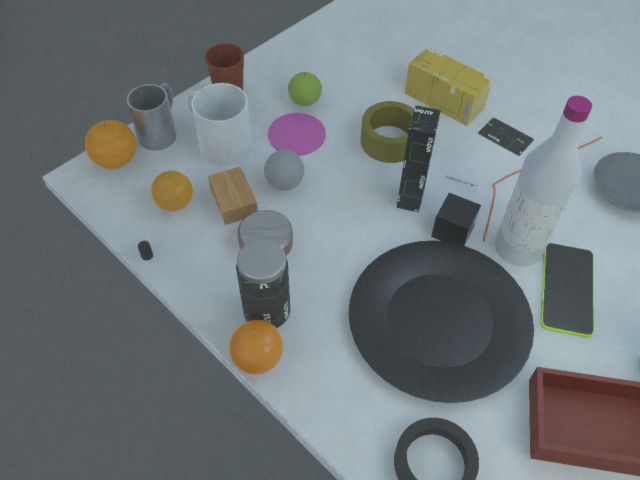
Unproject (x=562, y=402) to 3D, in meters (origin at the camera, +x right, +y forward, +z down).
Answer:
(0.327, 0.915, 0.219)

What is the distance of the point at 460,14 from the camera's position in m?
1.42

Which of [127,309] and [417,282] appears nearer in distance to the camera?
[417,282]

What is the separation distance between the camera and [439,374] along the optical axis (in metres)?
0.93

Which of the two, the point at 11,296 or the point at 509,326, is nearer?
the point at 509,326

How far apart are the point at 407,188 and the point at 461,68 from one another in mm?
288

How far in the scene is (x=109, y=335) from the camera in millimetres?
1707

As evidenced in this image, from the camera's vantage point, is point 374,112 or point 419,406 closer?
point 419,406

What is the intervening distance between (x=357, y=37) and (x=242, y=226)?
1.778ft

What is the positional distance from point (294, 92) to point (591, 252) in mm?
569

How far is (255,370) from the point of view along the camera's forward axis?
900 mm

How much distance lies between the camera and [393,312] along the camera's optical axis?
99.3 centimetres

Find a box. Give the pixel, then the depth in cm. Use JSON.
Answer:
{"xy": [447, 85], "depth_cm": 118.9}

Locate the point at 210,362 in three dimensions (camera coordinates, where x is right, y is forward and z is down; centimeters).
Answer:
(-26.9, 166.6, 30.1)

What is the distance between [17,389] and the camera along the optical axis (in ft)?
5.32

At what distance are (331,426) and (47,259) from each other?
1224mm

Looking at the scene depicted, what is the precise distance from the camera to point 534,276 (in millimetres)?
1036

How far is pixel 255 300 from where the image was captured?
0.91 metres
